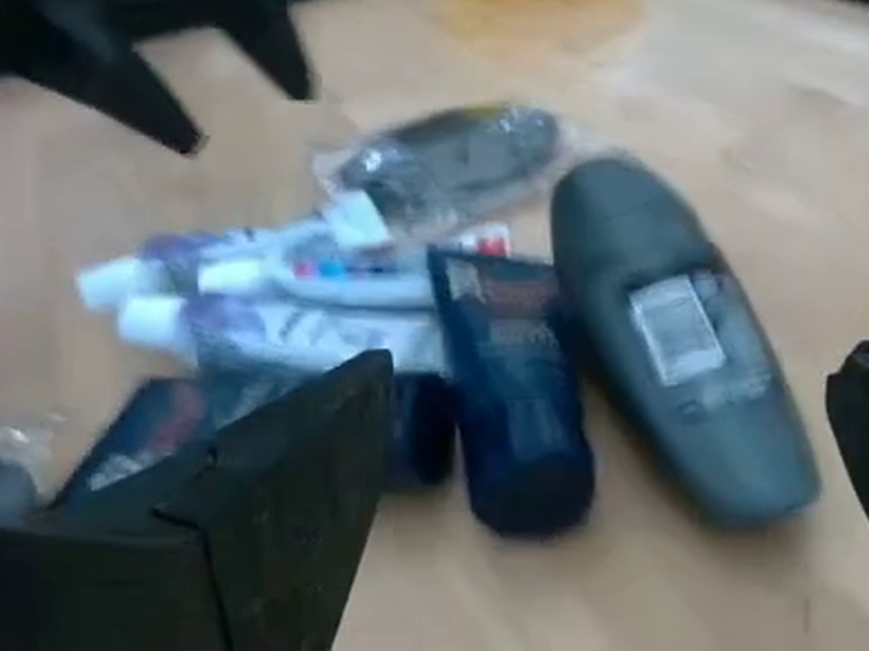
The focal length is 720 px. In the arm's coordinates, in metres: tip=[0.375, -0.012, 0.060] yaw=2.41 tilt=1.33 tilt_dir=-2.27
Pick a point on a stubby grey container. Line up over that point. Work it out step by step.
Stubby grey container: at (681, 374)
Spot straight below the gripper: (632, 623)
Offset right in the image ≈ 0.018 m
Offset up in the image ≈ 0.043 m
Image right, in the arm's axes = (cos(yaw), sin(yaw)) = (cos(2.41), sin(2.41)) = (-0.744, 0.668)
Image up, in the arm's axes = (-sin(yaw), cos(yaw)) = (-0.668, -0.744)
Move = offset right * image right + offset up * image up = 0.018 * (-0.744, 0.668) + 0.043 * (-0.668, -0.744) = (-0.042, -0.020) m
New position = tip + move = (0.375, -0.012) + (-0.042, -0.020) = (0.333, -0.032) m
Length of the move = sqrt((-0.042)^2 + (-0.020)^2) = 0.047 m
Lined up before moving (within 0.02 m)? 0.047 >= 0.02, so no
